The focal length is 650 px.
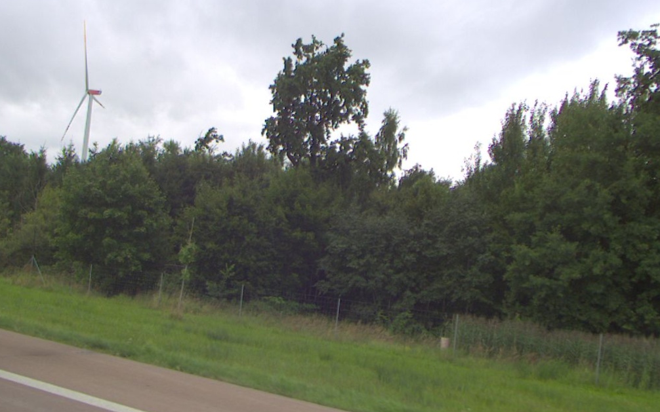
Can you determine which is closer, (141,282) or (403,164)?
(141,282)

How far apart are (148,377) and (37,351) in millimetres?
2248

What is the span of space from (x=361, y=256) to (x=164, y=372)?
30298mm

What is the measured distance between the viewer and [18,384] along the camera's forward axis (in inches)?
274

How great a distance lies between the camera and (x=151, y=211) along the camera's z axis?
42.7 meters

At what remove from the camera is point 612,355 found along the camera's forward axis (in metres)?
25.9

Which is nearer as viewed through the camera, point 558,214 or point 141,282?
point 558,214

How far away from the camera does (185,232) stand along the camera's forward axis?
41425 millimetres

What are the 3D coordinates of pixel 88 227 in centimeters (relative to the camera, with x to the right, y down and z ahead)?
(-1526, 125, 3989)

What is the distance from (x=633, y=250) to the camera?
3096cm

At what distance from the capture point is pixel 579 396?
18.5 m

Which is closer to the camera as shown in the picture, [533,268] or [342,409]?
[342,409]

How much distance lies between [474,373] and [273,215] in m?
21.9

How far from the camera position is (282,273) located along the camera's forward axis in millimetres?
41152

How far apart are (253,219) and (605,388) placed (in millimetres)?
22902

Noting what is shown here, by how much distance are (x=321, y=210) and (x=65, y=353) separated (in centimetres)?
3661

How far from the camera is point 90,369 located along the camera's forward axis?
8801 millimetres

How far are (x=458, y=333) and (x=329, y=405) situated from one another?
16868 millimetres

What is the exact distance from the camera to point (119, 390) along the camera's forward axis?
756cm

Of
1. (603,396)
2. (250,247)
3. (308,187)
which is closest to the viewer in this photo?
(603,396)

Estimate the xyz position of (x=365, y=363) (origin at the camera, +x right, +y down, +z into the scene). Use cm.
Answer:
(101, 444, 1877)

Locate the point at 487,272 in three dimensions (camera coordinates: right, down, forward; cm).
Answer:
(872, 362, 3712)

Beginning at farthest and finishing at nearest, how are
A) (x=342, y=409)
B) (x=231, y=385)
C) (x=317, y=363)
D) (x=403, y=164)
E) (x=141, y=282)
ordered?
(x=403, y=164), (x=141, y=282), (x=317, y=363), (x=231, y=385), (x=342, y=409)
